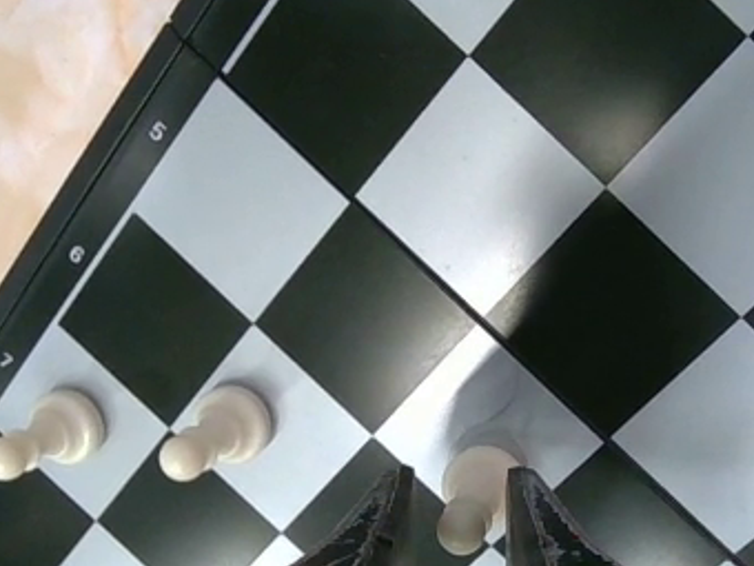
### Should someone push the white pawn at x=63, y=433 leftward, as the camera sees it, to bring it within the gripper's reach?
No

### Would the centre of the photo get closer to the black-and-white checkered chessboard at x=500, y=152 if the black-and-white checkered chessboard at x=500, y=152 were nudged slightly rightward?
No

### Which edge of the photo, left or right, is the white pawn farther from?
Right

